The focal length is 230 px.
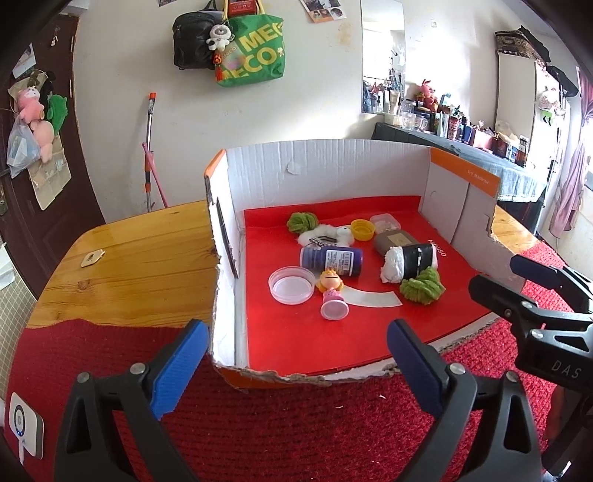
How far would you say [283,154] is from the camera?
24.2 centimetres

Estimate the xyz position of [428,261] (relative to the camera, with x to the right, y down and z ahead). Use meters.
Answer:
(0.128, 0.004, 0.195)

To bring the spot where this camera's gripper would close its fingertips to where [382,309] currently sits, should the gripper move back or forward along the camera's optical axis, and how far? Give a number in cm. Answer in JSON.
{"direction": "forward", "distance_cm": 5.0}

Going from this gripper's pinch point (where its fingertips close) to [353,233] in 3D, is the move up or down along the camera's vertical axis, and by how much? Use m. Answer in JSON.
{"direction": "up", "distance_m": 0.063}

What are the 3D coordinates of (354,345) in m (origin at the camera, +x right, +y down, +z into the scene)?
(0.043, 0.065, 0.155)

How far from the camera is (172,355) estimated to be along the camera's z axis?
7.5 cm

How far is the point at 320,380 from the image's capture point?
0.335ft

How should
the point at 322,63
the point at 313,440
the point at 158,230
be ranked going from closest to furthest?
the point at 313,440 < the point at 158,230 < the point at 322,63

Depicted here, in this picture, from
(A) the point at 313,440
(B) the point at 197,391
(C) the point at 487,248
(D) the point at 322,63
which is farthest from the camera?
(D) the point at 322,63

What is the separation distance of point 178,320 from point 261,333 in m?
0.085

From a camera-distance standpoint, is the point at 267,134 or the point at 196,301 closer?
the point at 196,301

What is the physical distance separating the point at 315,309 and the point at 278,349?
0.048 m

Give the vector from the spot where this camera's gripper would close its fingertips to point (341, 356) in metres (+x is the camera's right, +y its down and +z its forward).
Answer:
(0.032, 0.035, 0.018)

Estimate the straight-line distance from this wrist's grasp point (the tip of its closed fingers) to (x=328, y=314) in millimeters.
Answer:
49

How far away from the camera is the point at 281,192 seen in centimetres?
26.8

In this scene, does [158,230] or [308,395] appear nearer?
[308,395]

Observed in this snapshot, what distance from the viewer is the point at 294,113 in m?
1.045

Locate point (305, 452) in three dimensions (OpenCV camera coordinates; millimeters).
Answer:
(5, 119, 101)

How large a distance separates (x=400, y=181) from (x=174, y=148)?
1.211 metres

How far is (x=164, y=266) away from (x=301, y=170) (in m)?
0.205

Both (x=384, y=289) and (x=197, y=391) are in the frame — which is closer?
(x=197, y=391)

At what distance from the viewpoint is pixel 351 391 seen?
0.132m

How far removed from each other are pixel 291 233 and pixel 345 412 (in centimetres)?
20.5

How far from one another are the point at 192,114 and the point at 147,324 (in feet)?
3.869

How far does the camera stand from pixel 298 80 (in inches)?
36.26

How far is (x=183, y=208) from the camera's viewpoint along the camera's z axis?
36.8 centimetres

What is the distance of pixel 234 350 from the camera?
0.152m
